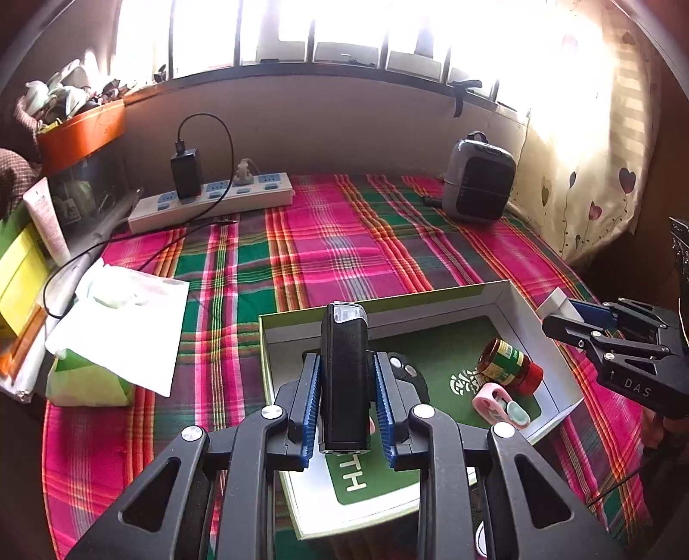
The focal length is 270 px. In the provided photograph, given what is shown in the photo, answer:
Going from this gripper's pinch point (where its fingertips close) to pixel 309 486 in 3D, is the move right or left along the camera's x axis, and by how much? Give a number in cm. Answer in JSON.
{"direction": "left", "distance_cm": 2.1}

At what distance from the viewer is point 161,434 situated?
0.138m

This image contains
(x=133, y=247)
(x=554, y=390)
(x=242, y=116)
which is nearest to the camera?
(x=554, y=390)

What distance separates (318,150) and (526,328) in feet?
1.514

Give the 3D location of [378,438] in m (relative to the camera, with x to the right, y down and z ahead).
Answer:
(0.023, 0.098, 0.158)

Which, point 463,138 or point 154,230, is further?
point 463,138

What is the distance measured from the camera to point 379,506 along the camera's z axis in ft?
0.406

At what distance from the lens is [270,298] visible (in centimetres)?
23.7

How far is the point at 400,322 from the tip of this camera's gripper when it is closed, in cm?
10.6

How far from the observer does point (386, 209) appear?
15.33 inches

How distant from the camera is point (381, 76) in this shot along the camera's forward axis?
38.0 centimetres

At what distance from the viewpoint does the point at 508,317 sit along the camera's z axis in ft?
0.792

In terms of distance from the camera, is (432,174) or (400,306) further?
(432,174)

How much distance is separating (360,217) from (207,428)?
31.3 cm

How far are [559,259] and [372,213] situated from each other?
35.7 centimetres

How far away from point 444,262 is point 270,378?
23.8cm

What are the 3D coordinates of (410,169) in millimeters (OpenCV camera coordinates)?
(144, -268, 522)

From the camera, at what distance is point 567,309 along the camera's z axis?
15.5 cm

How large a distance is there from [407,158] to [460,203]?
20.8 centimetres

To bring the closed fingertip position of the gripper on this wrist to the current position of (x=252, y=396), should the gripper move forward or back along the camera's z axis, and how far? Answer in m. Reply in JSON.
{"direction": "forward", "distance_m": 0.042}

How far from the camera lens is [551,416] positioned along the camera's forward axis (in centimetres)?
16.8

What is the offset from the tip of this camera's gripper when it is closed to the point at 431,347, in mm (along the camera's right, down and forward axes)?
(75, 12, 85)

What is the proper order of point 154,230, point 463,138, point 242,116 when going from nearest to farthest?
point 154,230
point 242,116
point 463,138

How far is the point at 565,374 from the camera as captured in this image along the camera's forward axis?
16.8 cm

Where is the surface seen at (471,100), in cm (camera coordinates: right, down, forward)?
(28.3, -42.7, 42.2)

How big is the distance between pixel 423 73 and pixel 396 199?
308mm

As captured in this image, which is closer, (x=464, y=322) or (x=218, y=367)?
(x=218, y=367)
